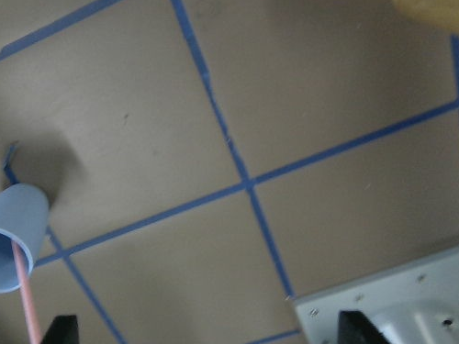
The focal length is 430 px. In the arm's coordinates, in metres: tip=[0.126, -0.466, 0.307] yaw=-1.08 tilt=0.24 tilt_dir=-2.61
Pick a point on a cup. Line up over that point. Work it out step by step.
Cup: at (1, 245)
Spot straight below the gripper: (180, 122)
Gap right in the picture: about -0.190 m
Gap up in the picture: about -0.112 m
Picture right, in the arm's axes = (cos(yaw), sin(yaw)) = (cos(-1.08), sin(-1.08)) = (0.471, -0.882)
Picture up, in the arm's axes = (-sin(yaw), cos(yaw)) = (0.882, 0.471)
Move = gap right * picture right + gap up * picture up = -0.190 * (0.471, -0.882) + (-0.112) * (0.882, 0.471) = (-0.188, 0.115) m
New position = tip + move = (0.126, -0.466) + (-0.188, 0.115) = (-0.062, -0.351) m
Length of the move = sqrt((-0.188)^2 + 0.115^2) = 0.220 m
Lined up to begin with (within 0.02 m)? 0.220 >= 0.02, so no
